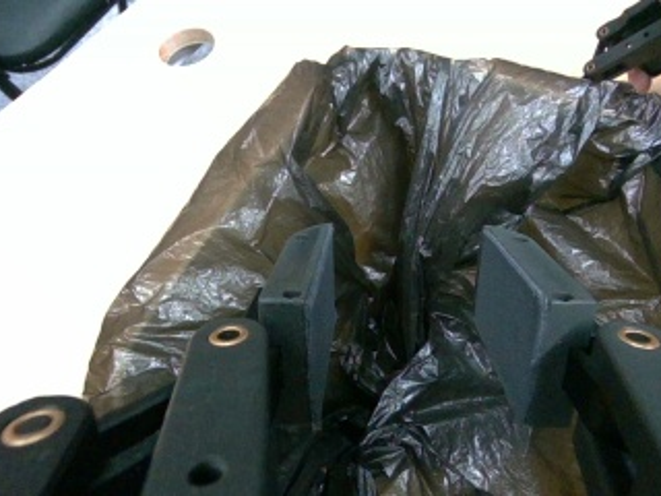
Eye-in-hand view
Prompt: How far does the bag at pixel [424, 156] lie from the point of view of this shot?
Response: 15.5 cm.

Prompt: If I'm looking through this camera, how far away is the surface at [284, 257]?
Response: 9.3 cm.

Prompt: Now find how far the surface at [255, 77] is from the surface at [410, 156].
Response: 24.6 cm.

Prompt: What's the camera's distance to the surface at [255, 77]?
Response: 37.0 cm.

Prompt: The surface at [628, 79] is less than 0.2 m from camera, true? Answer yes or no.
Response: No.

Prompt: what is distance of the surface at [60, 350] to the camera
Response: 28.3 cm.

